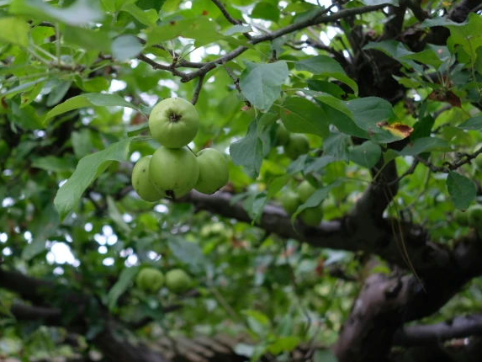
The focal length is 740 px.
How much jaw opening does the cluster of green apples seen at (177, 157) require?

0.087 m

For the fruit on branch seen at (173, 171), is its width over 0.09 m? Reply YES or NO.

NO

